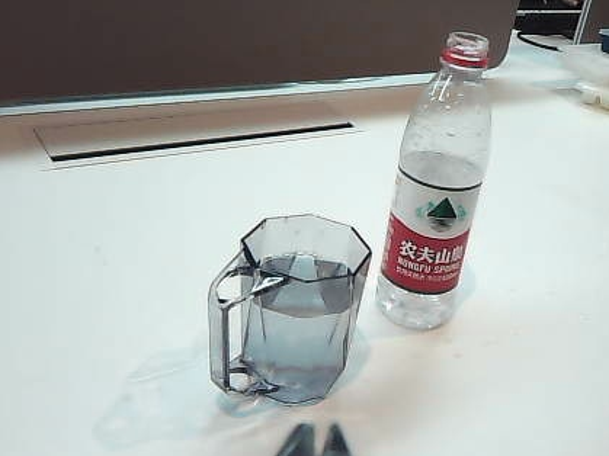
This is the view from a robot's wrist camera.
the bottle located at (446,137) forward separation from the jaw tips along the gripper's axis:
0.352 m.
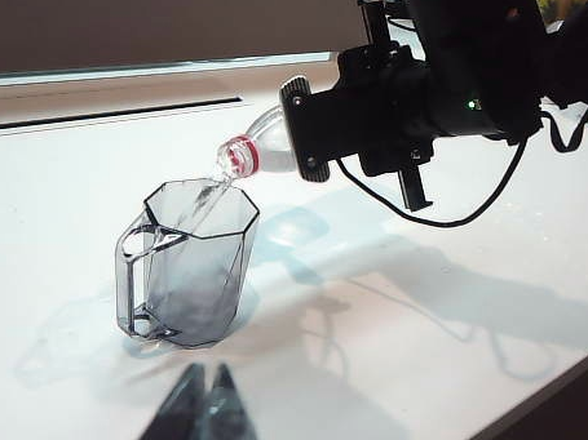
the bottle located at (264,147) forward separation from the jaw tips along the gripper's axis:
0.350 m.
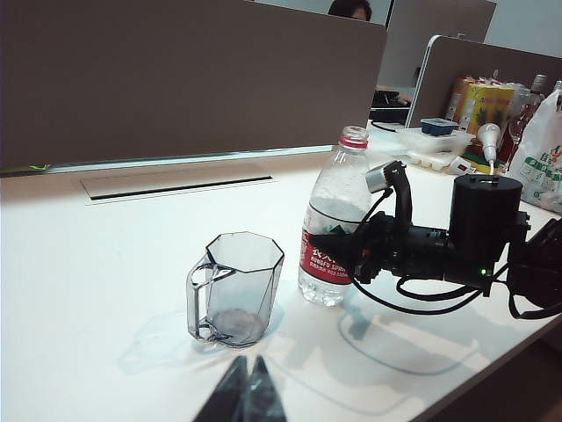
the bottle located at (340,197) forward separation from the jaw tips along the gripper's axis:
0.347 m.
